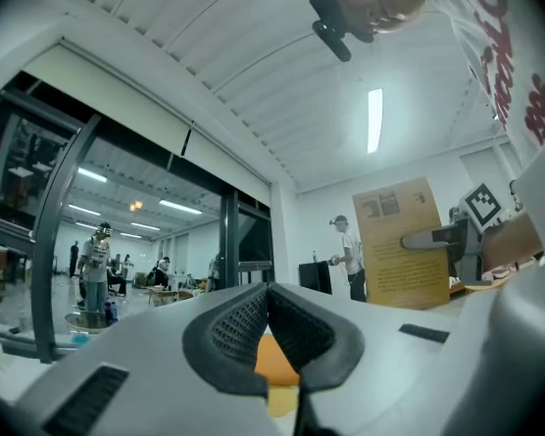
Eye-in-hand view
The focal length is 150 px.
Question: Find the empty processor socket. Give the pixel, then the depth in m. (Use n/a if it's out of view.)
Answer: n/a

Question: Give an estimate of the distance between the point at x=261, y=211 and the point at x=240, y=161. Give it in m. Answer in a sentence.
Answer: I'd say 0.93 metres.

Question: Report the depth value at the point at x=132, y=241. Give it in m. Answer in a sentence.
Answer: The point at x=132, y=241 sits about 4.22 metres away.

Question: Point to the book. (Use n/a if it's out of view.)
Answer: x=400, y=247

